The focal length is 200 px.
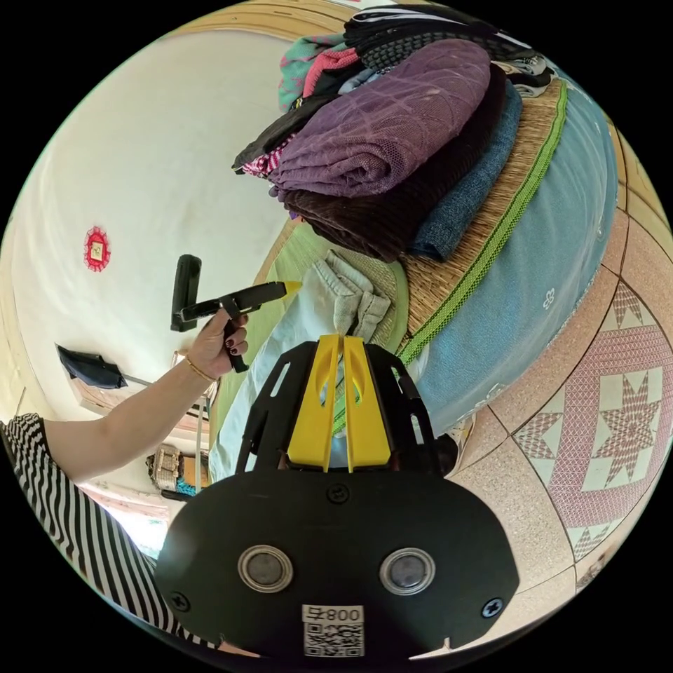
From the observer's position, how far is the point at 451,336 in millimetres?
153

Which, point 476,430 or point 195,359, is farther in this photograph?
point 476,430

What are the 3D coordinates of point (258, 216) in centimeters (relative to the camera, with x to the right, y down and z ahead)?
(-40.4, -63.4, 82.7)

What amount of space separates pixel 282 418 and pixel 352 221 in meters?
0.141

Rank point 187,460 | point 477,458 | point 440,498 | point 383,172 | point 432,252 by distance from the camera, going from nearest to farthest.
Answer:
point 440,498 < point 383,172 < point 432,252 < point 477,458 < point 187,460

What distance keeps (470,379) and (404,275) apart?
0.129 meters

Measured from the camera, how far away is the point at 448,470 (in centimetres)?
43.2

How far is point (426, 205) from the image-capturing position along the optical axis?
0.123m

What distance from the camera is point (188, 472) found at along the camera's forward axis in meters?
1.621

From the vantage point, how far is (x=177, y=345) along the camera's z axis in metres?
1.066

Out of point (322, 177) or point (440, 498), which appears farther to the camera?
point (322, 177)

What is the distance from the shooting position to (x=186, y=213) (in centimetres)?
65.2

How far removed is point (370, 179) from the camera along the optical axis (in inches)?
4.42

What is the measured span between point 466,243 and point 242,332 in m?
0.305

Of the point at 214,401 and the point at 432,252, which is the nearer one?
the point at 432,252

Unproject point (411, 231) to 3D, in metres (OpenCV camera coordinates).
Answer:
(0.058, -0.089, 0.137)

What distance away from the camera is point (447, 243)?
130 mm

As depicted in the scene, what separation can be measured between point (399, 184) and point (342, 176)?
0.214 ft

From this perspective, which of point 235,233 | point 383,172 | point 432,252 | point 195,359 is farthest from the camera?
point 235,233

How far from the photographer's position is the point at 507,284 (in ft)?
0.412

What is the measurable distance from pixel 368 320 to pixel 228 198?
993mm

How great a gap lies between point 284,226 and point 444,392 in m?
1.011

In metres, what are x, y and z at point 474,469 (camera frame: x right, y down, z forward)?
(0.456, 0.423, 0.484)
